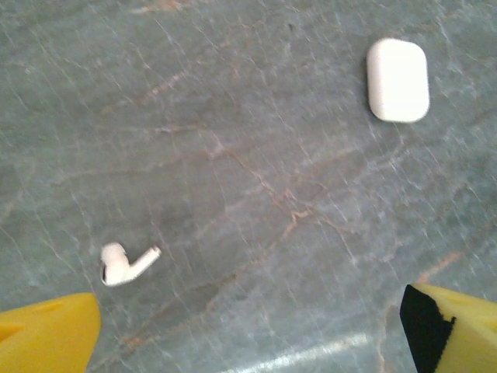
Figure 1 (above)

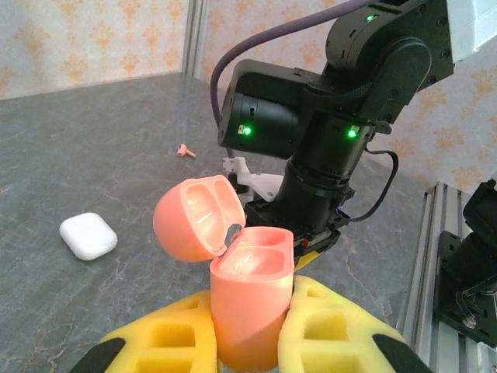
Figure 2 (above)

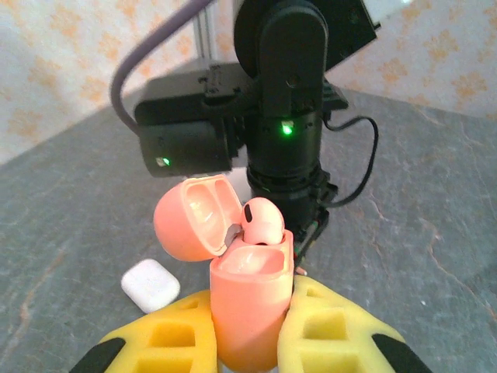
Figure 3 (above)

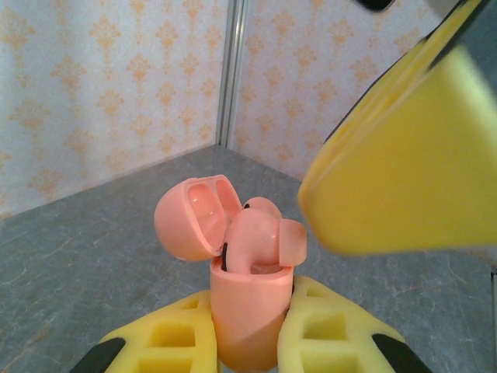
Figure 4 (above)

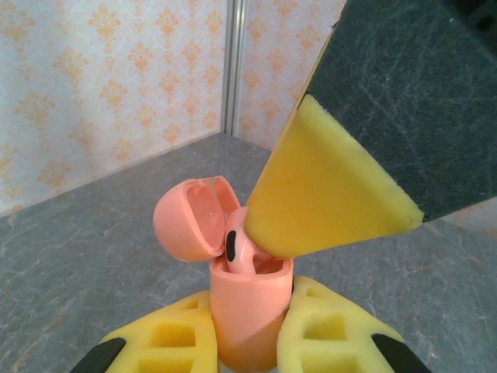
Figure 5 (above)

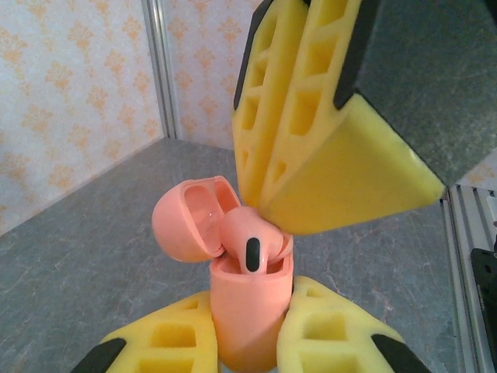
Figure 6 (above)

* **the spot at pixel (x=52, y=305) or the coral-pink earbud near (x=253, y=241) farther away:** spot at pixel (x=52, y=305)
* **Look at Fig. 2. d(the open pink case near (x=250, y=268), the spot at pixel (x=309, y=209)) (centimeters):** 19.7
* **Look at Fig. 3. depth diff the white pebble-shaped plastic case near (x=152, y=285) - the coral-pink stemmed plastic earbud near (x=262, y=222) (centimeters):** 20.8
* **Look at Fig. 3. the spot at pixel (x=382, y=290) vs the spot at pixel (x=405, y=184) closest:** spot at pixel (x=382, y=290)
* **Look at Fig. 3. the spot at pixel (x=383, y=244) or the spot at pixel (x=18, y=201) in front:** spot at pixel (x=383, y=244)
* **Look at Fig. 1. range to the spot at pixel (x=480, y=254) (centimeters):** 23.6
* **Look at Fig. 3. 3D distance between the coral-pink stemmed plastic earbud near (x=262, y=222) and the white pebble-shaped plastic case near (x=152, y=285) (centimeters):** 24.7
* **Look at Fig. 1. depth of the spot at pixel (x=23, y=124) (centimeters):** 17.1
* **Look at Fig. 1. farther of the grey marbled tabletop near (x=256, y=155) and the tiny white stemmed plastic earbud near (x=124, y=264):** grey marbled tabletop
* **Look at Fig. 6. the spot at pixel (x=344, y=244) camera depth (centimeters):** 50.5
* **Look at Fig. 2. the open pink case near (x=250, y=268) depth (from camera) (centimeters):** 8.6
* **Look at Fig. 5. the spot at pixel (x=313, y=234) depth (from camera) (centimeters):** 6.9
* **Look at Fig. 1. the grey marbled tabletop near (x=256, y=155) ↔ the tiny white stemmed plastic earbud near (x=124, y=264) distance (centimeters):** 10.3
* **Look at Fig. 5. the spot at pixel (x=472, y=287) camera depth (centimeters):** 47.0
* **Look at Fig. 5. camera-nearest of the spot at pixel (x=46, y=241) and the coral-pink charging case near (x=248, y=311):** coral-pink charging case near (x=248, y=311)
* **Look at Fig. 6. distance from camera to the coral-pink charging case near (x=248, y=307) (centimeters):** 7.0
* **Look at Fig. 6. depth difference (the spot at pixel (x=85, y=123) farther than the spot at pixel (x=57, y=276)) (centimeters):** 20.3
